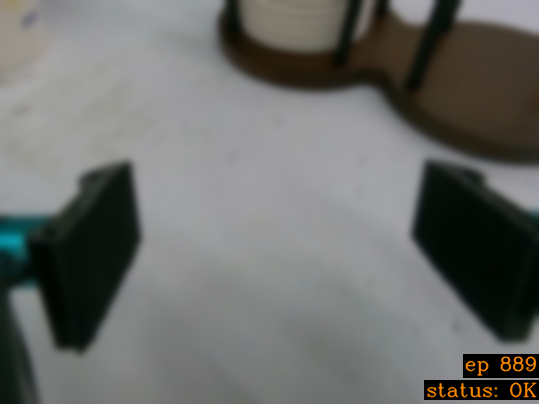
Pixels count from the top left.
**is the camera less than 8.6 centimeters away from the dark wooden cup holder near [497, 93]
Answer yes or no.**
No.

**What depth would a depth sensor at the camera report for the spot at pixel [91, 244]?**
Approx. 7.5 centimeters.

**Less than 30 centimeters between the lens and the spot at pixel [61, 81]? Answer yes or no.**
Yes.

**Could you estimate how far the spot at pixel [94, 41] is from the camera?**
Approx. 21.4 centimeters.

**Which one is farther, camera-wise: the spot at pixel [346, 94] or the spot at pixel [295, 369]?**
The spot at pixel [346, 94].

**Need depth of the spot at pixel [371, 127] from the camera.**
Approx. 17.5 centimeters.

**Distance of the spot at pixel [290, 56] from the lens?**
Approx. 19.0 centimeters.

